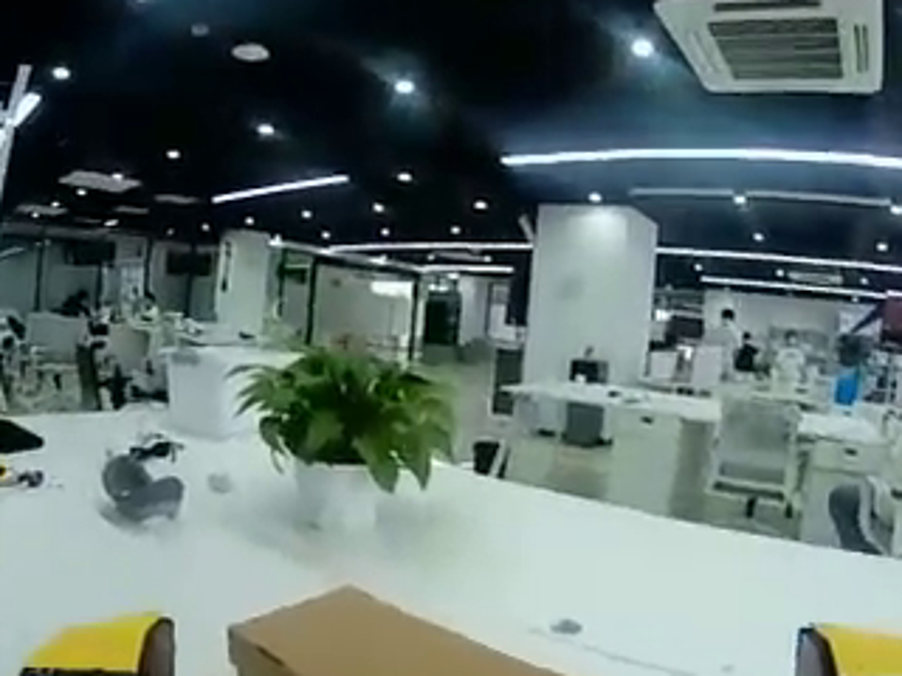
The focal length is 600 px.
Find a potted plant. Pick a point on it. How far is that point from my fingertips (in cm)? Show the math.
Where the fingertips would meet: pixel (518, 606), depth ≈ 12.8 cm
Potted plant: pixel (362, 423), depth ≈ 93.2 cm
Ahead = object depth − fingertip depth = 93.2 − 12.8 = 80.4 cm
Right of the fingertips ≈ -18.1 cm
Down from the fingertips ≈ 3.9 cm
Straight-line distance = √(ahead² + right² + down²) = √(80.4² + (-18.1)² + 3.9²) = 82.5 cm
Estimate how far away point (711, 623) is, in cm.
71.2
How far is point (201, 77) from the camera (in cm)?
341.2
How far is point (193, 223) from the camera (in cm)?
611.8
